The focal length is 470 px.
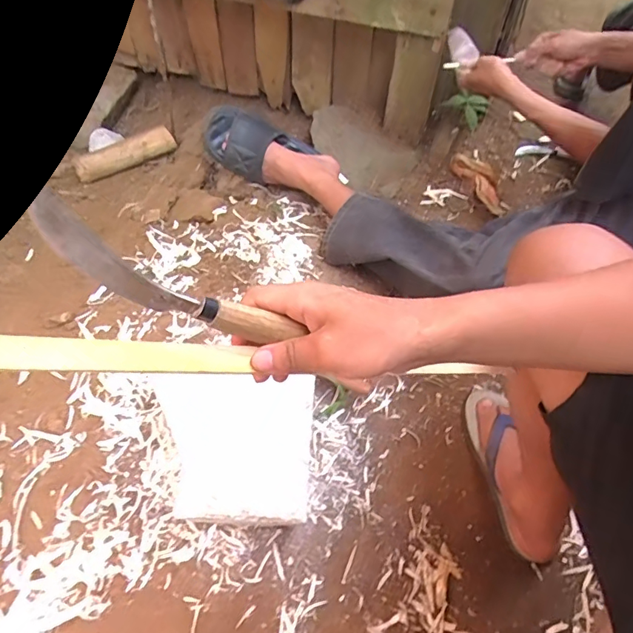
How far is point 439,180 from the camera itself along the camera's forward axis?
1.145 m

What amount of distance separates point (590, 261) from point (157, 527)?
1.889 feet

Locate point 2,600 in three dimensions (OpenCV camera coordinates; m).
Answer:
(-0.395, 0.357, 0.595)

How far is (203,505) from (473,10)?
40.52 inches

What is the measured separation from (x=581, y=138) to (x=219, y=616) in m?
0.891

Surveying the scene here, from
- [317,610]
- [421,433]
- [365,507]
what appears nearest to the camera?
[317,610]

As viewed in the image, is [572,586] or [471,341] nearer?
[471,341]

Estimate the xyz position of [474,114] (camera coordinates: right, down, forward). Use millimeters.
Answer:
(363, -464, 1088)

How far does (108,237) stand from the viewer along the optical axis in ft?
3.240

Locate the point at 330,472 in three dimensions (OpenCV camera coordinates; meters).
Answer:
(0.019, 0.213, 0.648)

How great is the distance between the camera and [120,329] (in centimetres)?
81.6

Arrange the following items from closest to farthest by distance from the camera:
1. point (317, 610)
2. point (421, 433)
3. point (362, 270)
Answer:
point (317, 610)
point (421, 433)
point (362, 270)

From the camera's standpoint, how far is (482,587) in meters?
0.642

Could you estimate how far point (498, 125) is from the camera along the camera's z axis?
4.124 ft

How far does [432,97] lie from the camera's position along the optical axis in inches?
42.64

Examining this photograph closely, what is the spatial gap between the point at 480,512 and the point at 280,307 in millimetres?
553

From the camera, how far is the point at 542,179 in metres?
1.188

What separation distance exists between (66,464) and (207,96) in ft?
3.427

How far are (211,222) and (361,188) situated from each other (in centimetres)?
35.6

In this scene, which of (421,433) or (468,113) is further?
(468,113)

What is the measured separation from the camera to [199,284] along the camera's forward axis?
836mm

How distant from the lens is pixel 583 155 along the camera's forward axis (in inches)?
32.93

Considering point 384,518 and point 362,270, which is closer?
point 384,518
